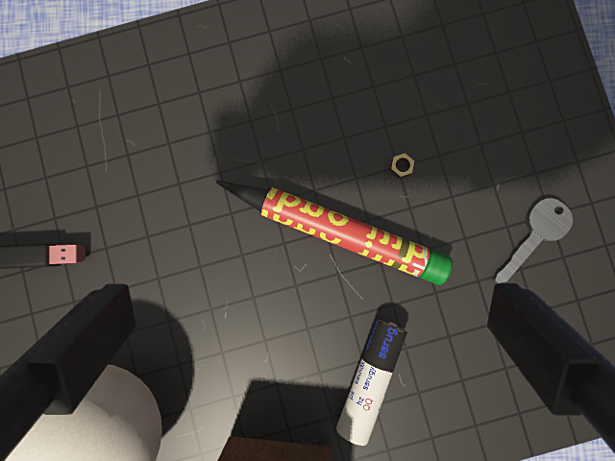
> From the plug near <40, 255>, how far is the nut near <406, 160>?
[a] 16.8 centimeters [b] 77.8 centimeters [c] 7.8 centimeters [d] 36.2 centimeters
a
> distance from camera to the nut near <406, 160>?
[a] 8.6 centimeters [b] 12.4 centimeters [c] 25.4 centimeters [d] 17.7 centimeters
d
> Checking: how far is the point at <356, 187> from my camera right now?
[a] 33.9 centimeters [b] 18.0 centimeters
b
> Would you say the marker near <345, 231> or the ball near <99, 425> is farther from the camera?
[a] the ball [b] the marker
b
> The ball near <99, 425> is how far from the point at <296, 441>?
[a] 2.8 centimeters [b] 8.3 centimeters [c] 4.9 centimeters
b
